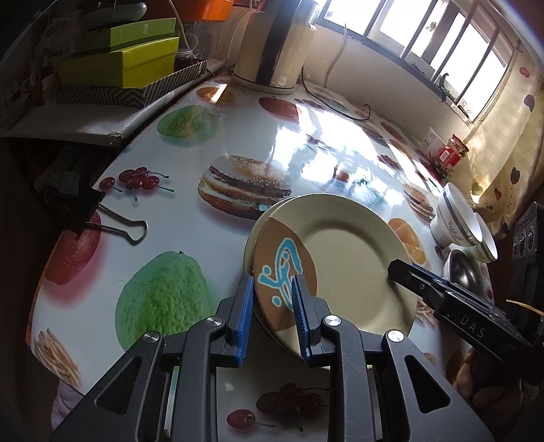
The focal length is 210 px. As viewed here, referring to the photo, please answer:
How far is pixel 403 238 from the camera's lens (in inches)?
9.29

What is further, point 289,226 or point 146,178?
point 146,178

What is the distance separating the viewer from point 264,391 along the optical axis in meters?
0.11

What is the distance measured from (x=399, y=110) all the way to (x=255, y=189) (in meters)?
0.66

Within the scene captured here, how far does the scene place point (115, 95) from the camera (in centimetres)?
21.9

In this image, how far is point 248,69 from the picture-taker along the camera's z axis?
327 mm

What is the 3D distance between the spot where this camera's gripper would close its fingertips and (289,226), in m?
0.05

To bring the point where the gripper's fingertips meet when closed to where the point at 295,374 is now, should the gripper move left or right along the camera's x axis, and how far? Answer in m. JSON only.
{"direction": "right", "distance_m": 0.019}

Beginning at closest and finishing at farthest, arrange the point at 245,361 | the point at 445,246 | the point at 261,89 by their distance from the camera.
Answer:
the point at 245,361
the point at 445,246
the point at 261,89

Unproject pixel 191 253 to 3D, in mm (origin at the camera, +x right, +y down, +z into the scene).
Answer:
(-62, 20, 155)

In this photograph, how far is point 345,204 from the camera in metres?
0.18

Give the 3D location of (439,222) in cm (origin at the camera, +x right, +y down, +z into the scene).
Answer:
(26.2, -0.9, 24.5)

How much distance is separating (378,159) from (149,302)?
0.40 m

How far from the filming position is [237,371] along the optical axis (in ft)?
0.38

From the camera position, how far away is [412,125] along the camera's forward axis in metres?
0.55

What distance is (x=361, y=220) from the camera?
6.91 inches

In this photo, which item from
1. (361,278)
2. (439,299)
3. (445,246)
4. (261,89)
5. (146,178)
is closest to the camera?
(439,299)

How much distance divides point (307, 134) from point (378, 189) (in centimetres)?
13.7

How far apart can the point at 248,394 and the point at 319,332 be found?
0.09 m

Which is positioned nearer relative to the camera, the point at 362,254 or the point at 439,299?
the point at 439,299

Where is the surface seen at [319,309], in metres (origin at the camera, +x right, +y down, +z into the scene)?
(0.022, 0.037, 0.088)

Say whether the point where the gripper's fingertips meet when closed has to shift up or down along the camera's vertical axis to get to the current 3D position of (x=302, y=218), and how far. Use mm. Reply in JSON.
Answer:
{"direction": "up", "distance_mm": 42}

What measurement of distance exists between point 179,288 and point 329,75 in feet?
2.22

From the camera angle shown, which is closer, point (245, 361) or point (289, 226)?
point (245, 361)

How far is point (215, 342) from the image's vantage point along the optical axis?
0.07 meters

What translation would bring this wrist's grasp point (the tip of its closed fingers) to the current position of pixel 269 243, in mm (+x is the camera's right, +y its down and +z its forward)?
(0, -24, 11)

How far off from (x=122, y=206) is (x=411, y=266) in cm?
25.8
